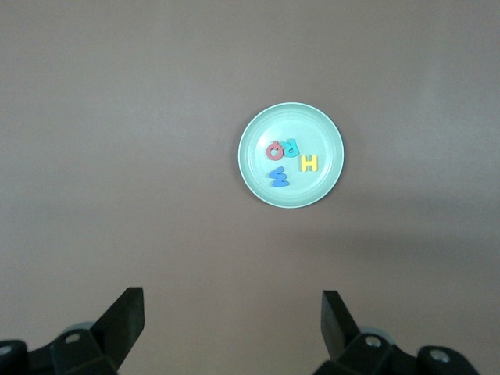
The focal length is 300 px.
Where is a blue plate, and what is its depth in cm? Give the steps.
Location: (291, 150)
Edges: (291, 102), (291, 208)
Span in the image = 208 − 102 = 106 px
True span ≈ 20.1 cm
Depth = focal length × true span ÷ span in the image = 300 × 20.1 ÷ 106 = 56.9 cm
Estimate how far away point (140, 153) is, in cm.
62.2
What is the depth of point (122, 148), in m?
0.62
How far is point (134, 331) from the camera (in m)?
0.14
